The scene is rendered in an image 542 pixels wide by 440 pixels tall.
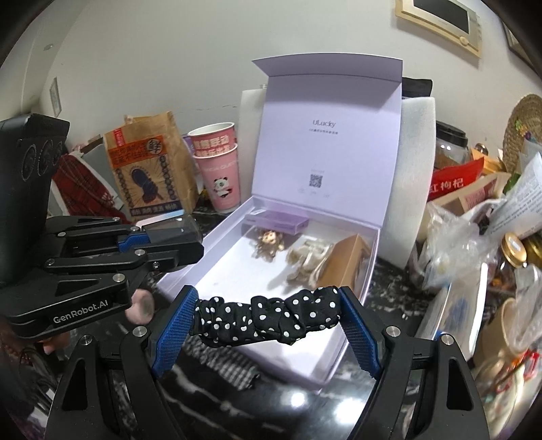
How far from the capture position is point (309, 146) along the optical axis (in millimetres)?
295

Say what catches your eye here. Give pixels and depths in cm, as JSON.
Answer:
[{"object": "black polka-dot scrunchie", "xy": [268, 320], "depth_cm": 9.7}, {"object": "open lilac gift box", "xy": [217, 237], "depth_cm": 31.4}, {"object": "checked scrunchie", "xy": [224, 362], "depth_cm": 18.3}]

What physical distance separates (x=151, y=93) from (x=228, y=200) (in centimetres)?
63.8

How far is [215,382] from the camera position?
18.6cm

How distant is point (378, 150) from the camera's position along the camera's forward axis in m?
0.244

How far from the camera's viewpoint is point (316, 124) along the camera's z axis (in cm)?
28.0

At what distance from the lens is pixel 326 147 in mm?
282

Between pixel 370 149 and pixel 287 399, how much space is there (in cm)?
32.8

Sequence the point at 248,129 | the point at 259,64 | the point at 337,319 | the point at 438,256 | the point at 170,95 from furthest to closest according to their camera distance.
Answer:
the point at 170,95
the point at 248,129
the point at 259,64
the point at 438,256
the point at 337,319

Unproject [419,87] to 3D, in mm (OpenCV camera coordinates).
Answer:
(209, -197, 176)

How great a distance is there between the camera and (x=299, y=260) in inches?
8.62

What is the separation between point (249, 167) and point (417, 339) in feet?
1.240

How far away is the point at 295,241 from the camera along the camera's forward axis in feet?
1.139

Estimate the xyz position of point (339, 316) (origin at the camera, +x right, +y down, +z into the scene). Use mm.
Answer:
(38, 45, 98)

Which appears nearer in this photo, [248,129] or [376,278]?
[376,278]

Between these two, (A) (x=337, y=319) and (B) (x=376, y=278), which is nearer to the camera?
(A) (x=337, y=319)

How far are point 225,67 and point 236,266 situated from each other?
0.553m

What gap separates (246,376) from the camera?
17.5 cm
